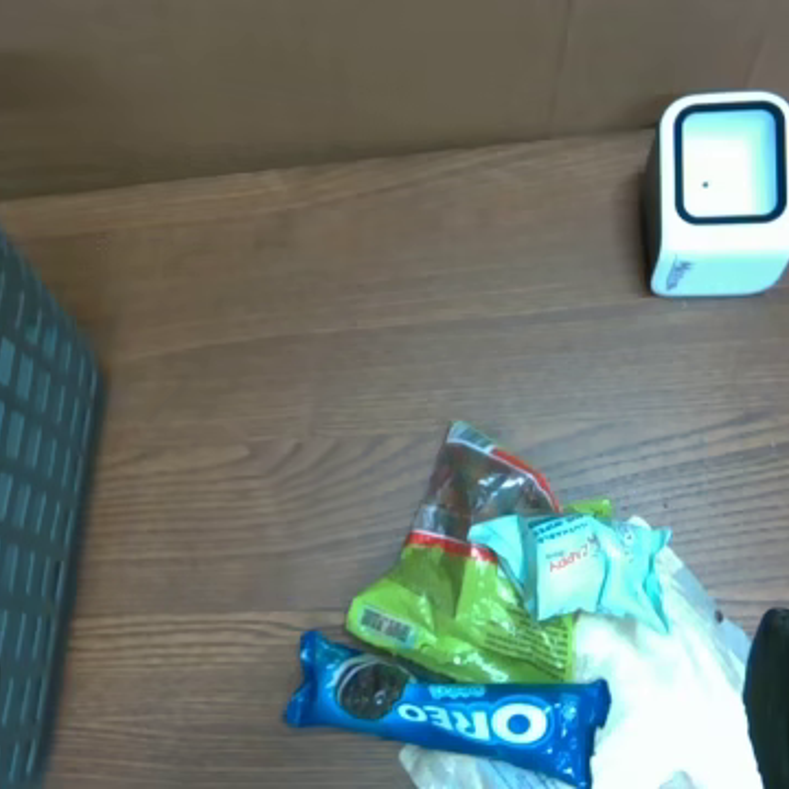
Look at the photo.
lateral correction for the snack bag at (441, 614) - right
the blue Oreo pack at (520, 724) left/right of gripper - right
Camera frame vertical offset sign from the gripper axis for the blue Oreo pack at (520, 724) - down
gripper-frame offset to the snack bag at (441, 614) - right by 5.1 centimeters, then down by 24.4 centimeters, then forward by 26.7 centimeters
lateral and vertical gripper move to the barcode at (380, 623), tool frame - right by 1.3 centimeters, then down by 25.9 centimeters
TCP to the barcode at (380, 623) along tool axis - 27.5 centimeters
